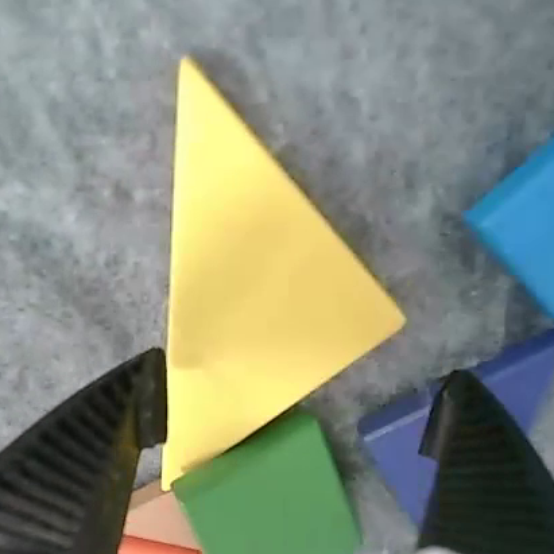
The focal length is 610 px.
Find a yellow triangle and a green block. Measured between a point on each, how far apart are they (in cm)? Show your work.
Yellow triangle: pixel (256, 289), depth ≈ 12.4 cm
Green block: pixel (270, 511), depth ≈ 13.9 cm
Difference in the image plane ≈ 5.1 cm
Depth difference = 13.9 − 12.4 = 1.5 cm
Straight-line distance = √(difference in the image plane² + depth difference²) = √(5.1² + 1.5²) = 5.3 cm
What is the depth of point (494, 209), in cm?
11.4
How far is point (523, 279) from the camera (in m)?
0.120
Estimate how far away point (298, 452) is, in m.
0.135
